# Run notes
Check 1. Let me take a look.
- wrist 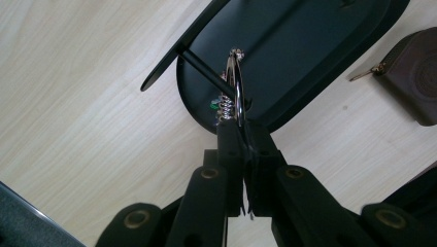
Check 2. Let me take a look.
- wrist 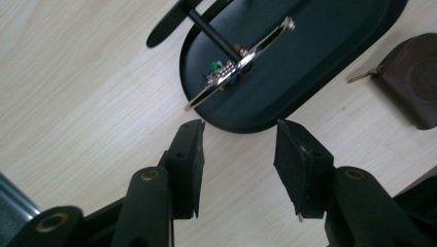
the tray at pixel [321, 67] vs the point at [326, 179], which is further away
The tray at pixel [321, 67]
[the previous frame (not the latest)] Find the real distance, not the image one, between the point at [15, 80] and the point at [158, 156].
20 cm
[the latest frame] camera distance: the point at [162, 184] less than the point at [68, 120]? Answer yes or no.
Yes
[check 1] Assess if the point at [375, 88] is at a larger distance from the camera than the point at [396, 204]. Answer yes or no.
No
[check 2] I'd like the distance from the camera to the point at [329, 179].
7 cm
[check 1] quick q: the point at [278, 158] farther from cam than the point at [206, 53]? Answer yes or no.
No
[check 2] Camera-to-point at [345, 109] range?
30 cm
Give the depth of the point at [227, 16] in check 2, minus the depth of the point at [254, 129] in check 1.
17 cm
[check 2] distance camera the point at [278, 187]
31 cm
